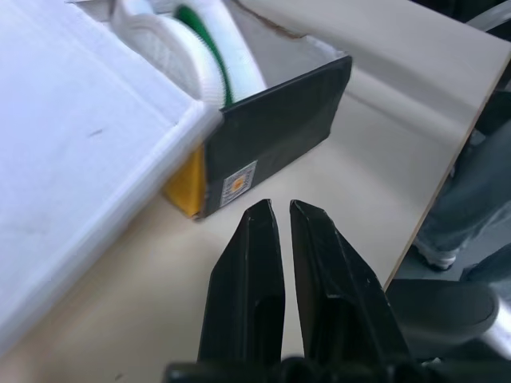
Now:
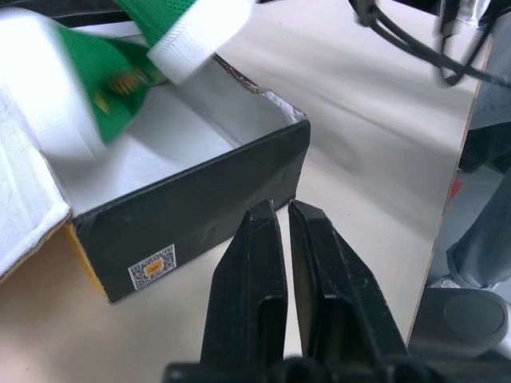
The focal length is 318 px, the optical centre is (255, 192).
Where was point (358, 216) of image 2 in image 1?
[353, 176]
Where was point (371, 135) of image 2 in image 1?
[375, 111]
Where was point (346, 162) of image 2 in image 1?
[348, 130]
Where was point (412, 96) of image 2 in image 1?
[420, 85]
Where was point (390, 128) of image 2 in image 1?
[395, 108]
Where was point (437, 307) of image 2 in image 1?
[427, 297]
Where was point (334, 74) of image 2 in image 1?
hidden
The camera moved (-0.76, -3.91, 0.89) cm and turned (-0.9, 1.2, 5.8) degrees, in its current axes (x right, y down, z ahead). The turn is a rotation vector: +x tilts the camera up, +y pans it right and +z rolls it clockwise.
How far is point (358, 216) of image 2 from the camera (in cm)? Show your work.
Match in image 1: (353, 176)
Lens distortion: small
With the camera's turn undone = (353, 176) rotated by (0.9, -1.2, -5.8) degrees = (344, 162)
Disparity in y = 162 - 216 = -54 px
Pixels from centre = 162 - 192 = -30 px
Depth = (focal length × move down - pixels from centre × move ahead) / disparity = (318 × (-3.91) - (-30) × 0.89) / (-54) = (-1243.38 - (-26.7)) / (-54) = -1216.68 / (-54) = 22.5 cm
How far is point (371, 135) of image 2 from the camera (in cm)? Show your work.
Match in image 1: (375, 111)
Lens distortion: small
With the camera's turn undone = (375, 111) rotated by (0.9, -1.2, -5.8) degrees = (359, 95)
Disparity in y = 95 - 135 = -40 px
Pixels from centre = 95 - 192 = -97 px
Depth = (focal length × move down - pixels from centre × move ahead) / disparity = (318 × (-3.91) - (-97) × 0.89) / (-40) = (-1243.38 - (-86.33)) / (-40) = -1157.05 / (-40) = 28.9 cm
